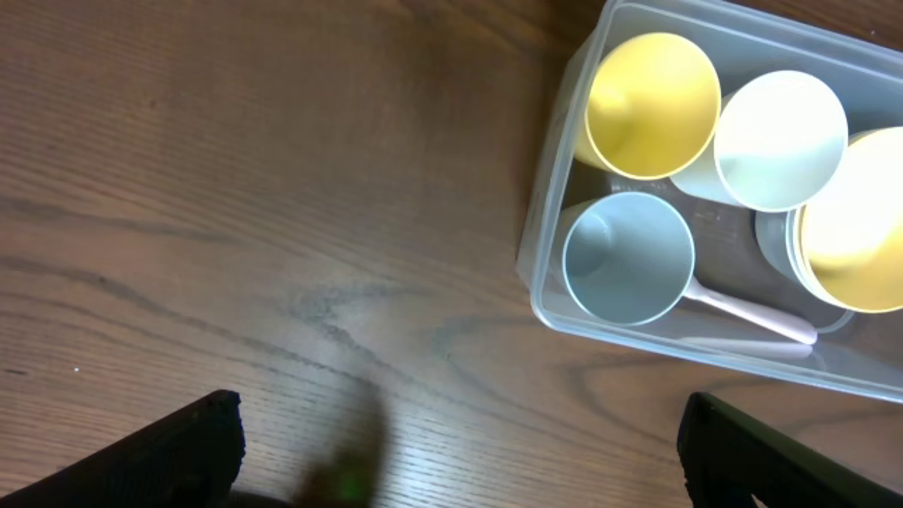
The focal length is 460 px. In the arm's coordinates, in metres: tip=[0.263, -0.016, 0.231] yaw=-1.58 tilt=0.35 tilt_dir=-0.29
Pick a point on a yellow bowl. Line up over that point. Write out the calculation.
Yellow bowl: pixel (851, 232)
Spot straight below the gripper: (420, 261)
Offset right in the image ≈ 0.316 m
Offset up in the image ≈ 0.025 m
Image right, in the arm's axes = (cos(yaw), sin(yaw)) = (cos(-1.58), sin(-1.58)) = (-0.009, -1.000)
Image up, in the arm's axes = (-sin(yaw), cos(yaw)) = (1.000, -0.009)
Move = offset right * image right + offset up * image up = 0.316 * (-0.009, -1.000) + 0.025 * (1.000, -0.009) = (0.022, -0.316) m
Target = tip + move = (0.263, -0.016) + (0.022, -0.316) = (0.285, -0.332) m
Distance to move = sqrt(0.022^2 + (-0.316)^2) = 0.317 m
Lined up before the move (within 0.02 m)? 0.317 >= 0.02, so no
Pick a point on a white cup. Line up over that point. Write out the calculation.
White cup: pixel (766, 164)
Spot straight below the gripper: (420, 261)
Offset right in the image ≈ 0.203 m
Offset up in the image ≈ 0.068 m
Image right, in the arm's axes = (cos(yaw), sin(yaw)) = (cos(-1.58), sin(-1.58)) = (-0.009, -1.000)
Image up, in the arm's axes = (-sin(yaw), cos(yaw)) = (1.000, -0.009)
Move = offset right * image right + offset up * image up = 0.203 * (-0.009, -1.000) + 0.068 * (1.000, -0.009) = (0.066, -0.204) m
Target = tip + move = (0.263, -0.016) + (0.066, -0.204) = (0.329, -0.220) m
Distance to move = sqrt(0.066^2 + (-0.204)^2) = 0.214 m
Lined up before the move (within 0.02 m)? 0.214 >= 0.02, so no
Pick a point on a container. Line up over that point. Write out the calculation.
Container: pixel (754, 43)
Spot straight below the gripper: (420, 261)
Offset right in the image ≈ 0.181 m
Offset up in the image ≈ 0.133 m
Image right, in the arm's axes = (cos(yaw), sin(yaw)) = (cos(-1.58), sin(-1.58)) = (-0.009, -1.000)
Image up, in the arm's axes = (-sin(yaw), cos(yaw)) = (1.000, -0.009)
Move = offset right * image right + offset up * image up = 0.181 * (-0.009, -1.000) + 0.133 * (1.000, -0.009) = (0.131, -0.182) m
Target = tip + move = (0.263, -0.016) + (0.131, -0.182) = (0.394, -0.198) m
Distance to move = sqrt(0.131^2 + (-0.182)^2) = 0.224 m
Lined up before the move (within 0.02 m)? 0.224 >= 0.02, so no
